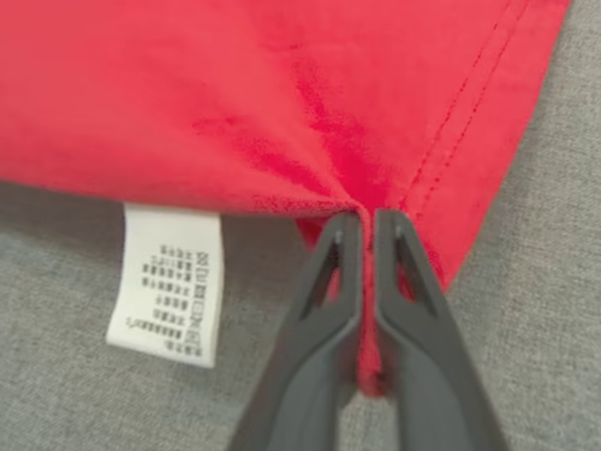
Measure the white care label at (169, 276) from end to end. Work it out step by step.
Real span ≈ 3.0 cm
Opposite edges: (159, 356), (179, 210)
Span in pixels = sqrt((179 - 159)^2 + (356 - 210)^2) = 147 px
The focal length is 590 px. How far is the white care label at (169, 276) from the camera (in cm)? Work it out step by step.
Depth = focal length * real span / span in pixels = 590 * 3.0 / 147 = 12.0 cm
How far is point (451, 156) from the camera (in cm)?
15.7
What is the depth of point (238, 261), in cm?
15.7
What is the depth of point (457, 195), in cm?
15.0
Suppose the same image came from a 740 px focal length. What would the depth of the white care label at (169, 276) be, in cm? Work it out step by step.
Depth = focal length * real span / span in pixels = 740 * 3.0 / 147 = 15.1 cm
